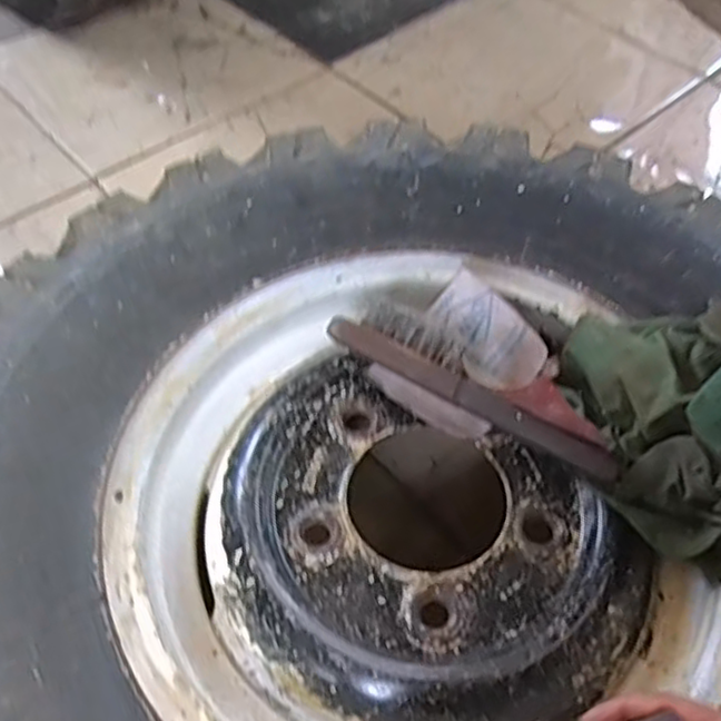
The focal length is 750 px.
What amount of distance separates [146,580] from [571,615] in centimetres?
27.6

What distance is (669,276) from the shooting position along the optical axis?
60.2 cm

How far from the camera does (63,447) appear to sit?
514 mm

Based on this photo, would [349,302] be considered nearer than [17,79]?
Yes

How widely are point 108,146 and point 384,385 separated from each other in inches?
26.01

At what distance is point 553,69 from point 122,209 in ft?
2.398

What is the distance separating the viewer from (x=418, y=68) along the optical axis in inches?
45.04

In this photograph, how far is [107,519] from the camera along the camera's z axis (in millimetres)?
508

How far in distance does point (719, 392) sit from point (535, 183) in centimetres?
27.9

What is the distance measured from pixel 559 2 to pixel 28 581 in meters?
1.192

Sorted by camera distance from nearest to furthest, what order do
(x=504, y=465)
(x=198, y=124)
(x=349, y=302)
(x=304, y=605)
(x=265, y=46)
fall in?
1. (x=304, y=605)
2. (x=504, y=465)
3. (x=349, y=302)
4. (x=198, y=124)
5. (x=265, y=46)

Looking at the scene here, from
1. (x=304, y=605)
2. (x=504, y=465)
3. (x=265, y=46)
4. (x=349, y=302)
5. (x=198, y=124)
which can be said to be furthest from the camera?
(x=265, y=46)

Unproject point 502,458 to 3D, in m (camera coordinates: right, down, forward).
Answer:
(0.106, 0.073, 0.562)

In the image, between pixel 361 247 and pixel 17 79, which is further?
pixel 17 79

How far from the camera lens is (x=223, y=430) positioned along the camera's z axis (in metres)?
0.605

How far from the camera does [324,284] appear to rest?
2.120 ft

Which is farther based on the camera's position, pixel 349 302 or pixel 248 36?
pixel 248 36

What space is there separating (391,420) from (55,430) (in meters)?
0.241

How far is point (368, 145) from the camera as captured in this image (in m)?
0.708

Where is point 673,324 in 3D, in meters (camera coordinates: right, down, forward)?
(0.236, -0.027, 0.568)

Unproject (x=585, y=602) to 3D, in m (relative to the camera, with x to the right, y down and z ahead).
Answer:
(0.144, 0.154, 0.481)

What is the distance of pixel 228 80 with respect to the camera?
1139 mm

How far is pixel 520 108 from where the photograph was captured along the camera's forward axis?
1085 mm
